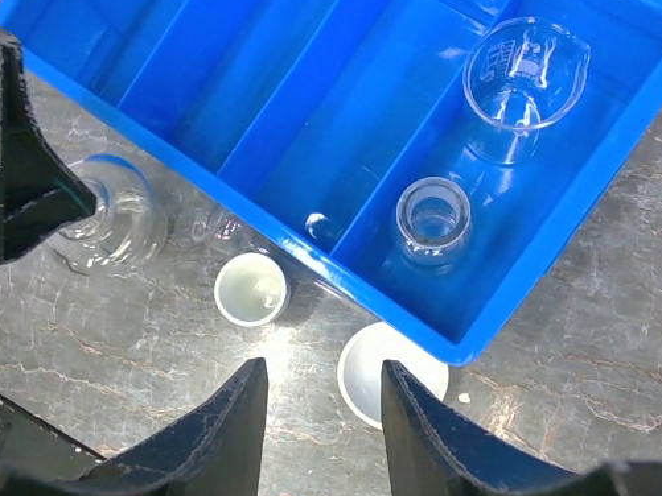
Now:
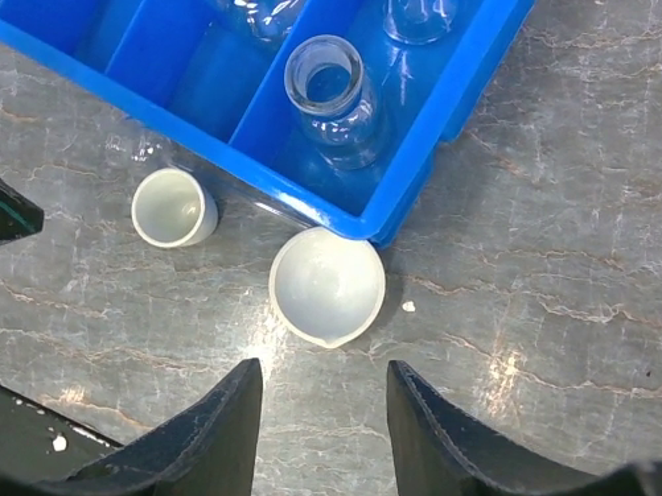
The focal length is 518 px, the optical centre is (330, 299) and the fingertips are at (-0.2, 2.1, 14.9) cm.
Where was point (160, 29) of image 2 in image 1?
[268, 133]
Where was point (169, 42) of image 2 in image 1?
[270, 142]
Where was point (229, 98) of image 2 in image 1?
[316, 194]
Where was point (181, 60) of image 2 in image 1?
[276, 155]
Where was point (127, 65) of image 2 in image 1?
[236, 167]
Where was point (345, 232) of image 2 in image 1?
[440, 356]
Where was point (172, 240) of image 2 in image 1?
[252, 320]
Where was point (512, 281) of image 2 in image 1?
[563, 384]
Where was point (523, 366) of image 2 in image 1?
[569, 464]
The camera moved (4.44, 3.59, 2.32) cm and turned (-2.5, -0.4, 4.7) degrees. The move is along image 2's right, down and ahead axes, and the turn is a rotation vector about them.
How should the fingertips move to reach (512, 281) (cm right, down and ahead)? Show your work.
Match in image 1: (563, 384)
Lens distortion: small
Without the rotation = (563, 384) rotated by (2.5, 0.4, -4.7) degrees = (571, 342)
Shift in y = 342 − 281 = 61 px
Pixels from centre = 342 − 299 = 43 px
Depth = (focal length × move down − pixels from centre × move ahead) ÷ shift = (518 × 3.59 − 43 × 2.32) ÷ 61 = (1859.62 − 99.76) ÷ 61 = 1759.86 ÷ 61 = 28.9 cm
Right of the camera = (x − centre x) × depth ÷ focal length = (512 − 330) × 28.9 ÷ 518 = 10.2 cm
Down from the camera = (y − centre y) × depth ÷ focal length = (281 − 299) × 28.9 ÷ 518 = -1.0 cm
Offset = (right, down, depth) − fingertips = (10.2, -1.0, 28.9) − (-0.2, 2.1, 14.9) = (10.4, -3.1, 14.0) cm
Between the fingers? no
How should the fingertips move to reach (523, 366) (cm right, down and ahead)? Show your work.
Match in image 1: (569, 464)
Lens distortion: small
Without the rotation = (569, 464) rotated by (2.5, 0.4, -4.7) degrees = (582, 420)
Shift in x = 582 − 523 = 59 px
Pixels from centre = 582 − 330 = 252 px
Depth = (focal length × move right − pixels from centre × move ahead) ÷ shift = (518 × 4.44 − 252 × 2.32) ÷ 59 = (2299.92 − 584.64) ÷ 59 = 1715.28 ÷ 59 = 29.1 cm
Right of the camera = (x − centre x) × depth ÷ focal length = (523 − 330) × 29.1 ÷ 518 = 10.8 cm
Down from the camera = (y − centre y) × depth ÷ focal length = (366 − 299) × 29.1 ÷ 518 = 3.8 cm
Offset = (right, down, depth) − fingertips = (10.8, 3.8, 29.1) − (-0.2, 2.1, 14.9) = (11.0, 1.7, 14.2) cm
Between the fingers? no
